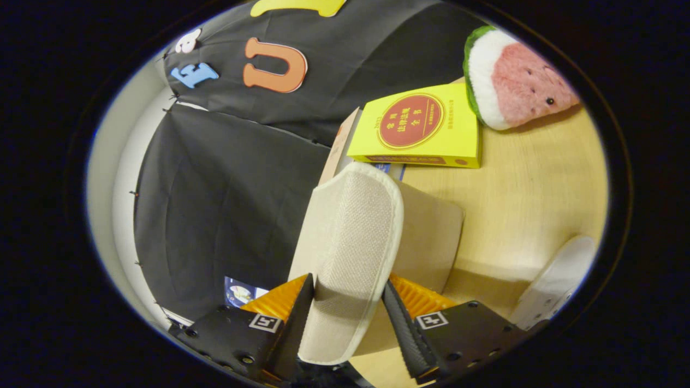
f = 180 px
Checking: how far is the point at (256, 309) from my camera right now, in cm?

6.7 cm.

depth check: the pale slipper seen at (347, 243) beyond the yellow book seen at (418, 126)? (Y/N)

N.

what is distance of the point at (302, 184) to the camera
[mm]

932 mm.

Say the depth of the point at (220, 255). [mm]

859 mm.

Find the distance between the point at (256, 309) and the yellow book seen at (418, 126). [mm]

315 mm.

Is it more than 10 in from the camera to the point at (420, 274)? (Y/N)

N.

